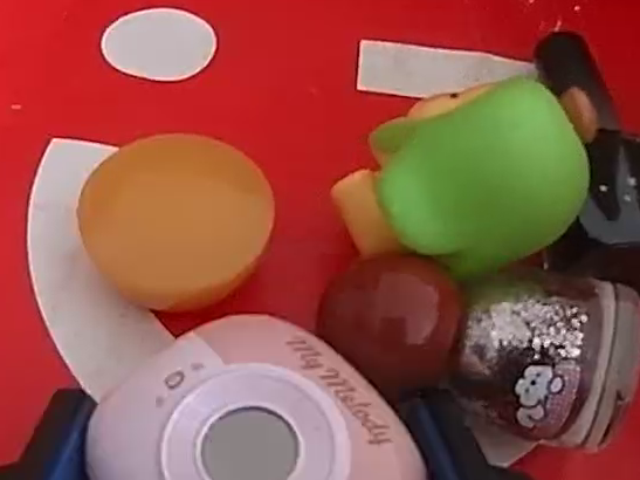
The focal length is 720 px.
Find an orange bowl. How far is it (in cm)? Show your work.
Pixel: (177, 221)
Edge pixels: (75, 223), (274, 223)
Apparent span = 274 - 75 = 199 px
Real span ≈ 3.8 cm
Distance = focal length * real span / apparent span = 720 * 3.8 / 199 = 13.7 cm
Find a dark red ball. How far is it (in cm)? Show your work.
Pixel: (392, 321)
Edge pixels: (345, 268), (451, 368)
Apparent span = sqrt((451 - 345)^2 + (368 - 268)^2) = 146 px
Real span ≈ 2.5 cm
Distance = focal length * real span / apparent span = 720 * 2.5 / 146 = 12.3 cm
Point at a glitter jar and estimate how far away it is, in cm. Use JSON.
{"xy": [548, 368], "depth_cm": 10.7}
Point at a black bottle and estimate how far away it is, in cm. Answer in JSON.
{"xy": [630, 186], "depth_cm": 13.7}
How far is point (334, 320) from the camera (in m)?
0.123
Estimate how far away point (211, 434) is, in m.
0.099
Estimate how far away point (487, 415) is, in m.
0.116
